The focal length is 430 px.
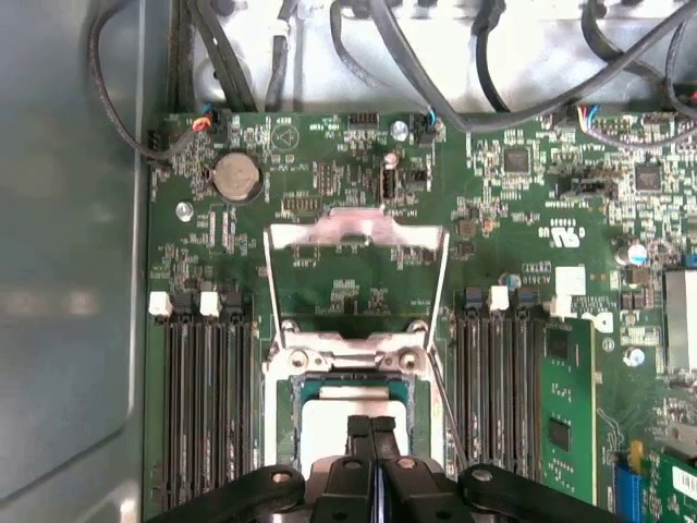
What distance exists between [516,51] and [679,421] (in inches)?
7.14

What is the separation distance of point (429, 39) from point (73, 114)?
157mm

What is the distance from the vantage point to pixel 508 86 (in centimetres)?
20.4

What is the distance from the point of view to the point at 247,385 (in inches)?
7.24

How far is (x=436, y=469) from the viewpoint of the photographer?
11.2cm

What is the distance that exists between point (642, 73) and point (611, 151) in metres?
0.036

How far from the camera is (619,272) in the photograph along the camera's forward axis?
0.187m

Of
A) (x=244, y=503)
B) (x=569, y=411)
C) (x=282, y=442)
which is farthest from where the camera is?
(x=282, y=442)

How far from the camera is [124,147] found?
0.177m

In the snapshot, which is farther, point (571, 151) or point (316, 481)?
point (571, 151)

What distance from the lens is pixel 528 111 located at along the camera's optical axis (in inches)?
7.19

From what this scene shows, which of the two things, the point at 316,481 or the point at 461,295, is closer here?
the point at 316,481

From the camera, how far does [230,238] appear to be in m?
0.189

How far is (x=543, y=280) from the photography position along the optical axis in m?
0.187

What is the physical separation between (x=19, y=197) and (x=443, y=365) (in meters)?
0.161

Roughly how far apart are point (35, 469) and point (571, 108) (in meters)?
0.228

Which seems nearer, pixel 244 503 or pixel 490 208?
pixel 244 503

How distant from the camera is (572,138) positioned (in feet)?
0.625

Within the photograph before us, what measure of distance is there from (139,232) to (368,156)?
105mm

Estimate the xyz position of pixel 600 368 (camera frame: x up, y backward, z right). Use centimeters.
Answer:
(-4.4, -18.5, 11.0)

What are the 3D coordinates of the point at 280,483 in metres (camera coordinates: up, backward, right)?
(-0.051, -0.102, -0.015)

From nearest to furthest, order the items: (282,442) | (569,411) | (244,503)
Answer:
(244,503) → (569,411) → (282,442)

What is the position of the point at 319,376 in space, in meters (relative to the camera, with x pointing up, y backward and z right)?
(-0.046, -0.181, -0.011)
